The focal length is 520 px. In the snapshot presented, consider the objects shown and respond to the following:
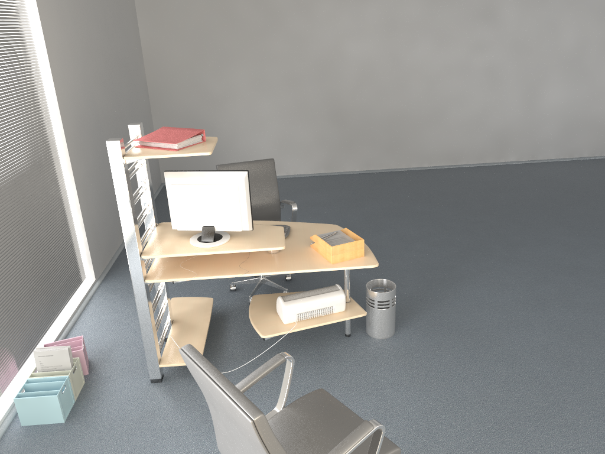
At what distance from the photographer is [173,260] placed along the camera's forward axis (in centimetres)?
332

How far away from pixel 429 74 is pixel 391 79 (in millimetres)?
535

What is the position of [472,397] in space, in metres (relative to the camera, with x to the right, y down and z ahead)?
(1.00, 1.00, 3.09)

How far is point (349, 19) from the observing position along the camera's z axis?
6.91 m

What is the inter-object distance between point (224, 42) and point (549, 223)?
4574mm

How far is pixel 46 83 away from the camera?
404 centimetres

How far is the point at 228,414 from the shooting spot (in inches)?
68.8

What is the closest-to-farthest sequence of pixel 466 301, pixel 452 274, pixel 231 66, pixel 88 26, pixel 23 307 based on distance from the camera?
1. pixel 23 307
2. pixel 466 301
3. pixel 452 274
4. pixel 88 26
5. pixel 231 66

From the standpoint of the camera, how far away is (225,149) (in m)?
7.44

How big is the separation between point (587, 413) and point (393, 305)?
134cm

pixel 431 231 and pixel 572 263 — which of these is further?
pixel 431 231

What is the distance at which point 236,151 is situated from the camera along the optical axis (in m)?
7.45

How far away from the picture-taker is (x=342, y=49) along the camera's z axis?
23.1 feet

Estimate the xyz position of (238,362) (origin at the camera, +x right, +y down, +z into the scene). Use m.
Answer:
(-0.43, 0.91, 3.52)

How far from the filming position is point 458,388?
317 cm

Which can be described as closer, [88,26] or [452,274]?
[452,274]

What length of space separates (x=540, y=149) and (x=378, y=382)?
5791mm

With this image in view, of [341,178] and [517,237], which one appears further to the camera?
[341,178]

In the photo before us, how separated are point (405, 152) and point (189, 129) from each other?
5.03 m

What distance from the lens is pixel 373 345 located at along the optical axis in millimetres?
3624

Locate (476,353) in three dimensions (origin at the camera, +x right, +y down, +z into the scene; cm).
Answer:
(116, 84, 348)

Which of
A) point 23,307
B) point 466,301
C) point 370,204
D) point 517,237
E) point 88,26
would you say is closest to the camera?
point 23,307

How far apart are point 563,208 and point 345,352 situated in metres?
3.70
